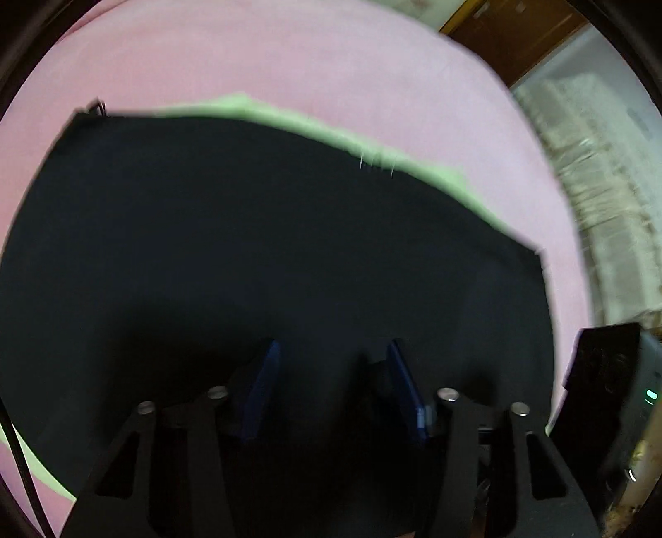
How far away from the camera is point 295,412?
11.3cm

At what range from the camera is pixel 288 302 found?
0.128 metres

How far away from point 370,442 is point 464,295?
12.4cm

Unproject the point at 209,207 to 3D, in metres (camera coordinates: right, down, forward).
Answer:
(-0.069, -0.043, 0.130)

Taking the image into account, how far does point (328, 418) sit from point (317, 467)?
2.9 centimetres

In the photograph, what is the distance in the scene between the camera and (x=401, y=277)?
0.159 meters

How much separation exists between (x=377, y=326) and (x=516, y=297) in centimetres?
16.8

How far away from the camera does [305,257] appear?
0.139 meters

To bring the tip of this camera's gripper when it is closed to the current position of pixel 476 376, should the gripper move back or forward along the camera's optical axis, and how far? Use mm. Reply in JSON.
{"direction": "forward", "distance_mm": 31}

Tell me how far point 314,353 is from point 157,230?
11.1 cm

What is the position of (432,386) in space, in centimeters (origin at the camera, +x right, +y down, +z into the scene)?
(3.5, 3.6, 8.0)

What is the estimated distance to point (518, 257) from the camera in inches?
8.76

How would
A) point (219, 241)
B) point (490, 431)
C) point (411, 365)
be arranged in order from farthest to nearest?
point (219, 241) > point (411, 365) > point (490, 431)

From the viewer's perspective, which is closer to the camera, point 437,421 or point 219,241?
point 437,421

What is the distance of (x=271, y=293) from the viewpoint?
0.127 m

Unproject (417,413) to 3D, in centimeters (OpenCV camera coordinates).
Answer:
(2.6, 4.0, 7.0)

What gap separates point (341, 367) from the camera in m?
0.127

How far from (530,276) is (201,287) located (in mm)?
305

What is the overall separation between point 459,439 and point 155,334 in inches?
5.18

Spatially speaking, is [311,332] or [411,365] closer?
[411,365]

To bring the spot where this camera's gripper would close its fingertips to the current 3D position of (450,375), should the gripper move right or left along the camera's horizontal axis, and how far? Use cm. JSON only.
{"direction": "right", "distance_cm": 8.0}

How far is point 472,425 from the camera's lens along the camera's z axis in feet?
0.197

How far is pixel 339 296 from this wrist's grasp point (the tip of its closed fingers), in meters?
0.030

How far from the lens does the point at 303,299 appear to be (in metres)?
0.131

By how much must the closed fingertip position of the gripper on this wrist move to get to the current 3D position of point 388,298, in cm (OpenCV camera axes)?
(3.4, -2.6, 2.0)

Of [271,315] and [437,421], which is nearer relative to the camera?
[437,421]

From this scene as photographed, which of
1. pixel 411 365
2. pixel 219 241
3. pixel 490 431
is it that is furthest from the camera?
pixel 219 241
